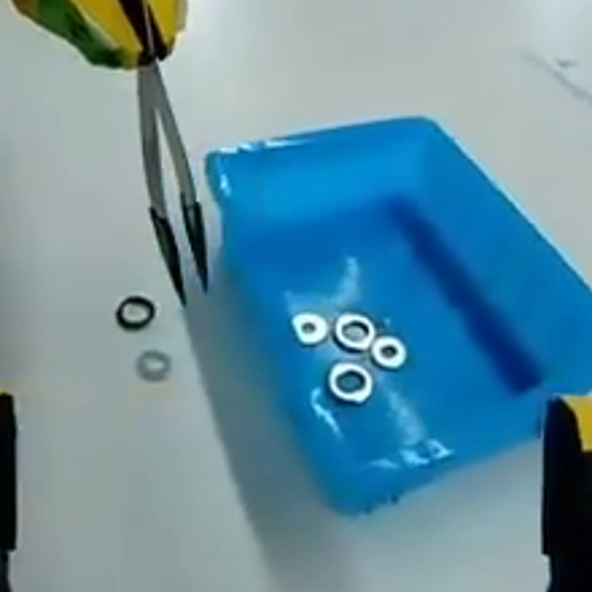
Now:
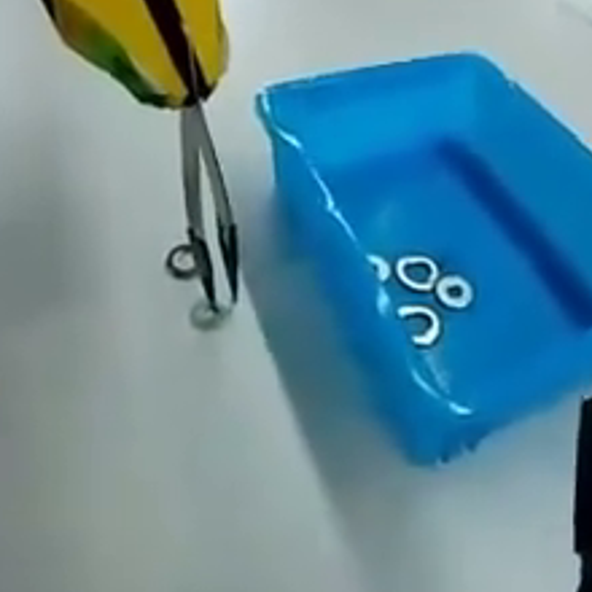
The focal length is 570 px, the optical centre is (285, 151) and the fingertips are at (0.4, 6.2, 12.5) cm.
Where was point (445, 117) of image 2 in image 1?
[394, 178]
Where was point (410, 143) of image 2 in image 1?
[358, 204]
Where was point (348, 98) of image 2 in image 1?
[297, 162]
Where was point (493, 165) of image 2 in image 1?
[440, 226]
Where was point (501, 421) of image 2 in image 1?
[423, 479]
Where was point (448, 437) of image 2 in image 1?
[370, 495]
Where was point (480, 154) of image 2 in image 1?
[427, 215]
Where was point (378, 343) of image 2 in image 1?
[304, 407]
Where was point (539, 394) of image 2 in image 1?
[466, 454]
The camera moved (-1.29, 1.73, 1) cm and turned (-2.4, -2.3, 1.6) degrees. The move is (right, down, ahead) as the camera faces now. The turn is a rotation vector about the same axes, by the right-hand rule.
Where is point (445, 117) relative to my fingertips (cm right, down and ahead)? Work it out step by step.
Match in image 1: (394, 178)
Lens distortion: small
With the camera's turn undone = (394, 178) rotated by (2.4, 2.3, -1.6) degrees = (418, 151)
Disparity in y = 151 − 117 = 34 px
Pixels from centre = 151 − 151 = 0 px
Depth = (focal length × move down − pixels from centre × move ahead) ÷ disparity = (570 × 1.73 − 0 × 1) ÷ 34 = (986.1 − 0) ÷ 34 = 986.1 ÷ 34 = 29.0 cm
Right of the camera ≈ 8.4 cm
Down from the camera ≈ -1.8 cm
From the fingertips = (right, down, depth) − fingertips = (8.4, -1.8, 29.0) − (0.4, 6.2, 12.5) = (8.0, -8.0, 16.5) cm
Between the fingers? no
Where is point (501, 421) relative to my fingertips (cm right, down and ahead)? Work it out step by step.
Match in image 1: (423, 479)
Lens distortion: too large to triangulate
Depth ≈ 16.1 cm
Right of the camera ≈ 7.0 cm
Down from the camera ≈ 8.8 cm
From the fingertips = (right, down, depth) − fingertips = (7.0, 8.8, 16.1) − (0.4, 6.2, 12.5) = (6.6, 2.6, 3.6) cm
Between the fingers? no
